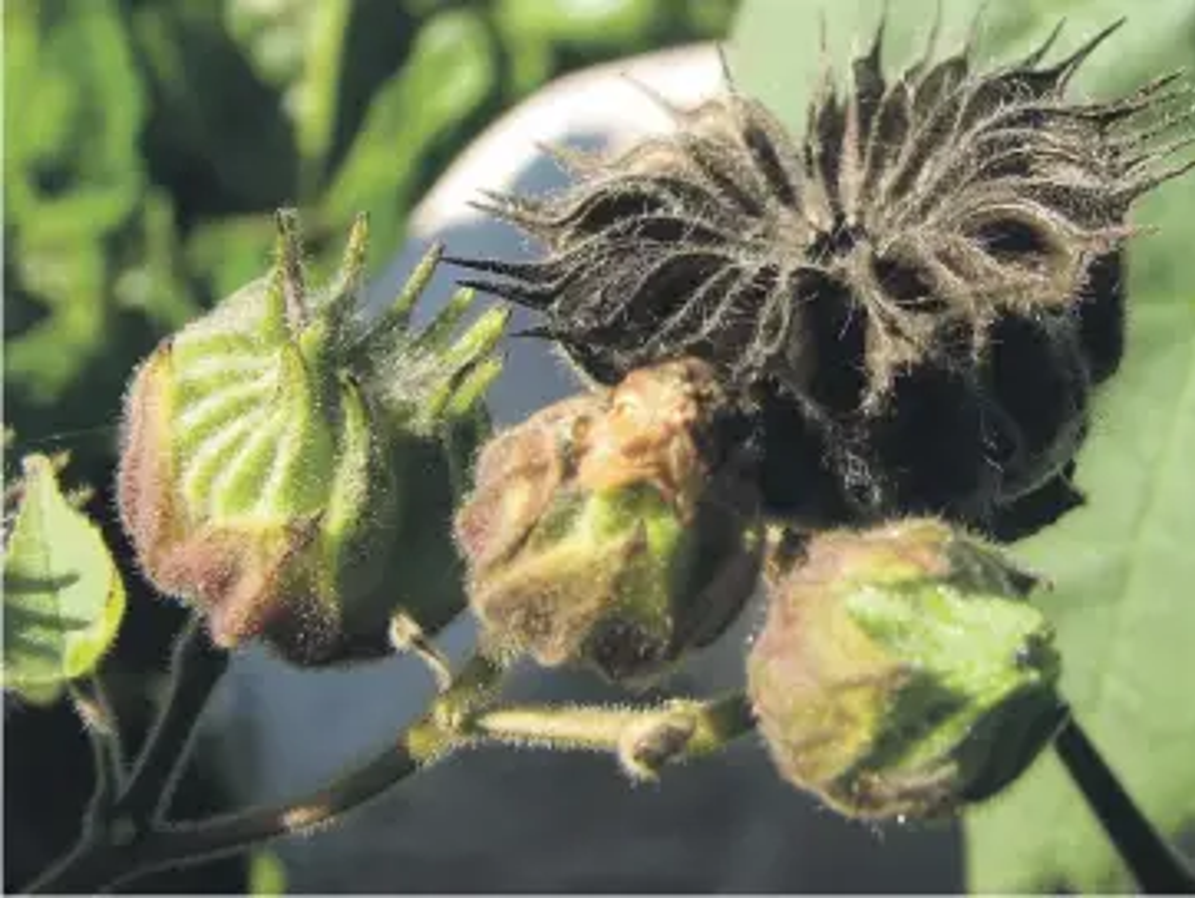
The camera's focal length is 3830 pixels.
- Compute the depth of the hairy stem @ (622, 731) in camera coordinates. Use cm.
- 14 centimetres
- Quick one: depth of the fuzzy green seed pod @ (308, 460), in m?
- 0.14 metres
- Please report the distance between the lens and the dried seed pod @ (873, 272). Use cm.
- 14 centimetres
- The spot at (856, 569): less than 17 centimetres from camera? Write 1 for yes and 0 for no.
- 1
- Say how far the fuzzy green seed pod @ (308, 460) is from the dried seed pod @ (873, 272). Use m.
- 0.02 metres
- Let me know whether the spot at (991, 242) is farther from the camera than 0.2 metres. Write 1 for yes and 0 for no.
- 0
